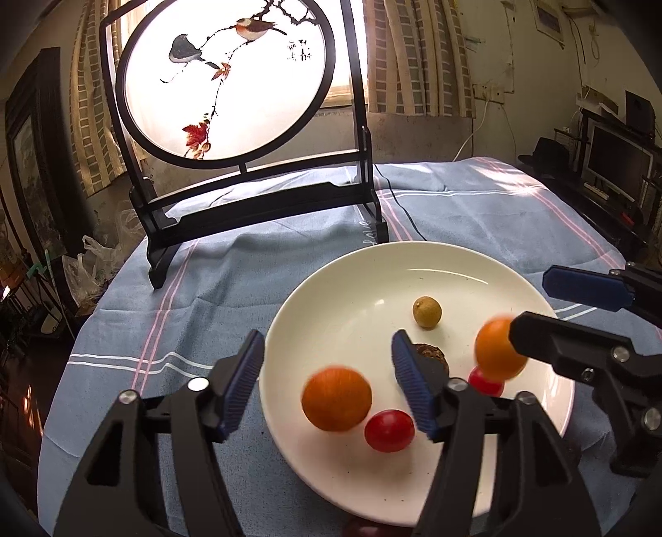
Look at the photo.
| point (521, 255) camera distance (inches) | 11 |
| farther one between the tan longan seen at (426, 312) and the white plate seen at (331, 475) | tan longan |
| measured depth of the round bird painting seen at (226, 77) (inches) | 9 |
| front-most of the red cherry tomato seen at (388, 429), point (425, 330) | red cherry tomato seen at (388, 429) |
| the blurred orange seen at (337, 398) vs point (272, 331) nearer camera | blurred orange seen at (337, 398) |
| depth difference (point (290, 119) farther than point (280, 359)) (inches) | 4 |
| range to point (517, 171) (inches) | 18 |
